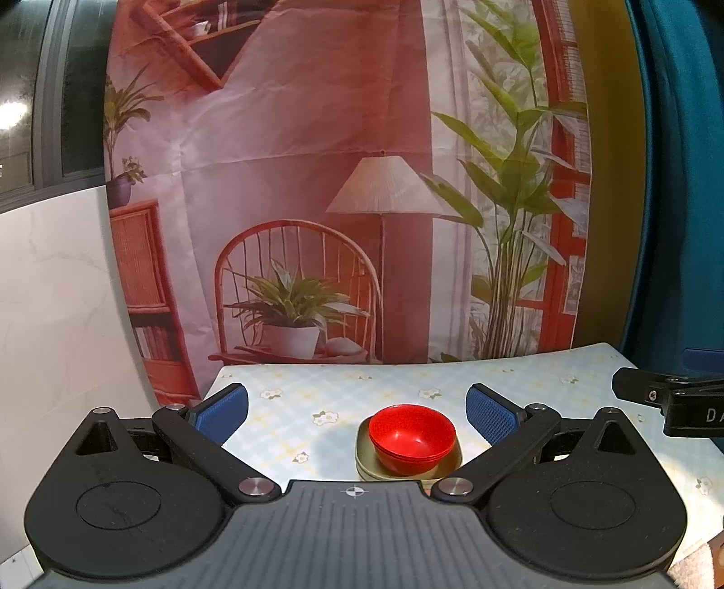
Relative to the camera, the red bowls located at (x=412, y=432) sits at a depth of 47 cm.
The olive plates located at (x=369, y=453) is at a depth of 44 cm.
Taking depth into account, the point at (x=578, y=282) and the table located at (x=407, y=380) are 49 cm apart.
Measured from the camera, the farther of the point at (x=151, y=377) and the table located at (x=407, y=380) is the point at (x=151, y=377).
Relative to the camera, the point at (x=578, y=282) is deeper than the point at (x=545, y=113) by 13 cm.
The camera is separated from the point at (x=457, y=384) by 64 cm.
